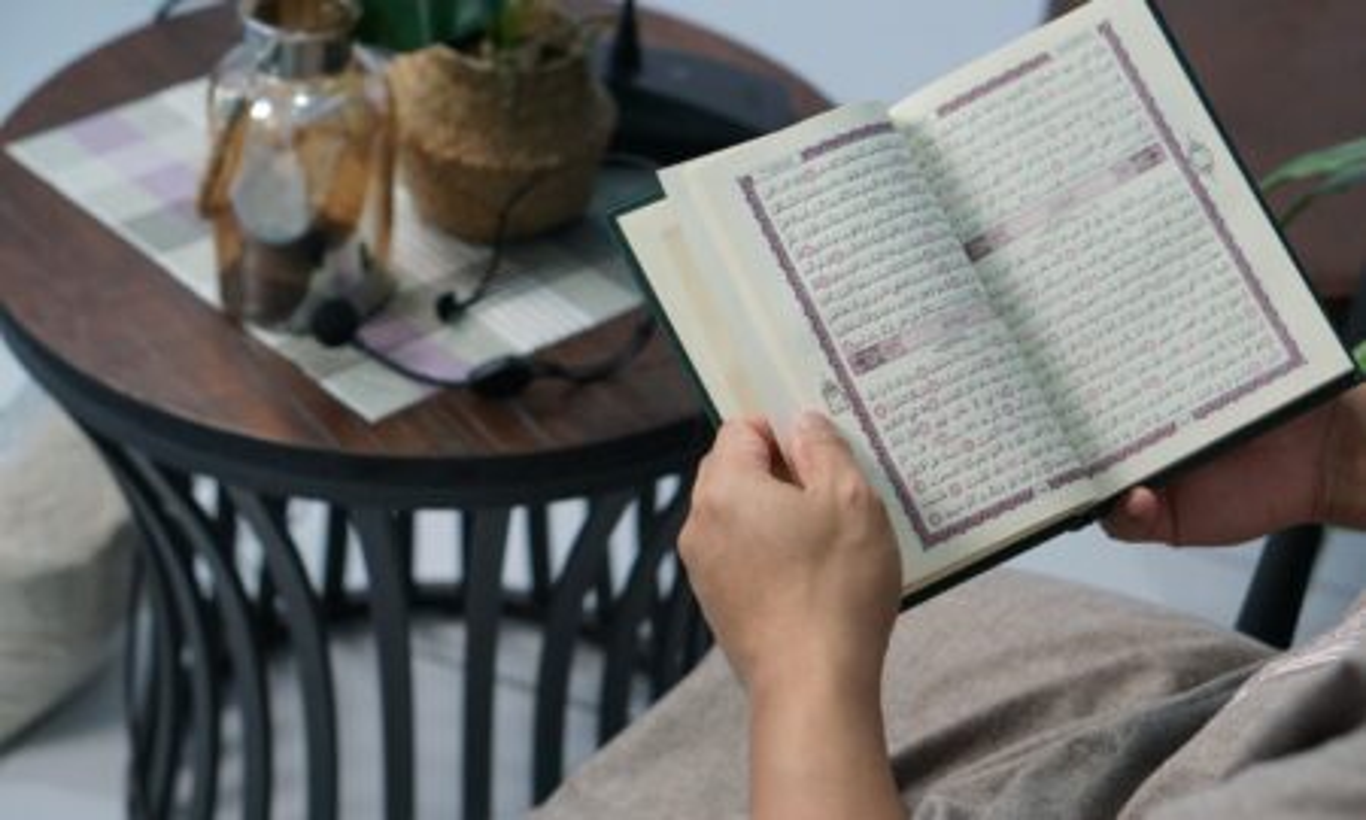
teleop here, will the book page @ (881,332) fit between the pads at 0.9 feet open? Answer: Yes
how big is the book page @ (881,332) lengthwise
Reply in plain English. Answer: Probably 0.7 feet.
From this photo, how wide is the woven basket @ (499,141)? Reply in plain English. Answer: 0.4 feet, roughly.
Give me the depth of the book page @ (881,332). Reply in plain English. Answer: It's roughly 4.4 feet from the lens.
